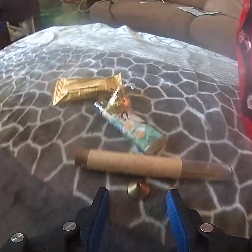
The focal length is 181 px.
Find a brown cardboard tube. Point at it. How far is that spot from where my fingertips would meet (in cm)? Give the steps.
Where the fingertips would meet: at (140, 195), depth ≈ 12.9 cm
Brown cardboard tube: at (143, 164), depth ≈ 13.3 cm
Forward = object depth - fingertip depth = 13.3 - 12.9 = 0.4 cm
Right of the fingertips ≈ 0.2 cm
Down from the fingertips ≈ -2.2 cm
Distance = √(forward² + right² + down²) = √(0.4² + 0.2² + (-2.2)²) = 2.2 cm
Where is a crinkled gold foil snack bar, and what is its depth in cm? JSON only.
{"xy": [87, 88], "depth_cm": 18.7}
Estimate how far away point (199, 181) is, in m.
0.137
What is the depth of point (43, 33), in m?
0.398
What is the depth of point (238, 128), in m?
0.178
